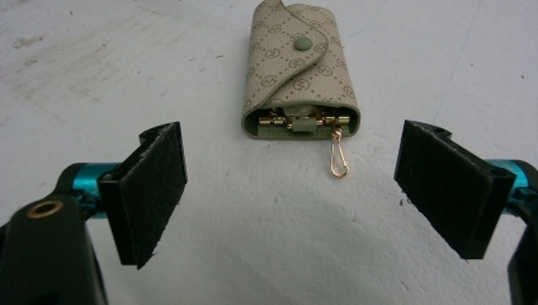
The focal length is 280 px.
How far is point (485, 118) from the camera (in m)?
0.16
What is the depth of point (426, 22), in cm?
22.3
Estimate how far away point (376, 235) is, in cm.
12.1
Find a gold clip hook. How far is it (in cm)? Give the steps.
Position in the image: (336, 131)
Opposite edges: (339, 128), (339, 177)
Span in the image = 177 - 128 = 49 px
Real span ~ 2.7 cm
Depth = focal length * real span / span in the image = 280 * 2.7 / 49 = 15.4 cm
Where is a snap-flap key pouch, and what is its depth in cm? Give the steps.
Position in the image: (301, 106)
Opposite edges: (246, 82), (353, 92)
Span in the image = sqrt((353 - 246)**2 + (92 - 82)**2) = 107 px
Real span ~ 5.7 cm
Depth = focal length * real span / span in the image = 280 * 5.7 / 107 = 14.9 cm
